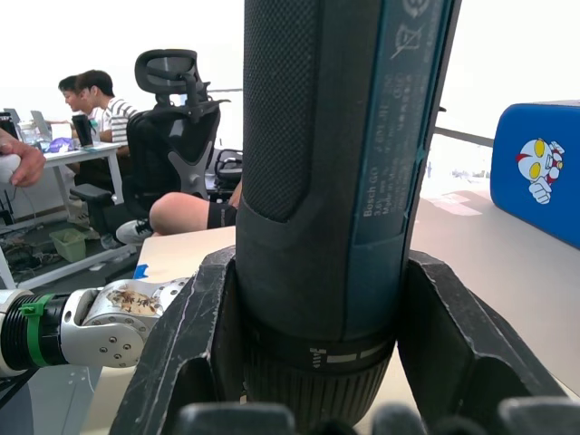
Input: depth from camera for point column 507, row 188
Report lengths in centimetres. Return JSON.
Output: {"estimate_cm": 64.0}
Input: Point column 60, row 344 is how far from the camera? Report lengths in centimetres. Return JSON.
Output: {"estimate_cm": 25.8}
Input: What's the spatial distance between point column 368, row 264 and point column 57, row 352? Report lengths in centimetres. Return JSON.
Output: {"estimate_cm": 28.7}
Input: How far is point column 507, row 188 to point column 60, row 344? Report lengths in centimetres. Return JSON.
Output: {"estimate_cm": 69.4}
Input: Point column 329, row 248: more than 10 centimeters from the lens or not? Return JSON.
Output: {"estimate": false}
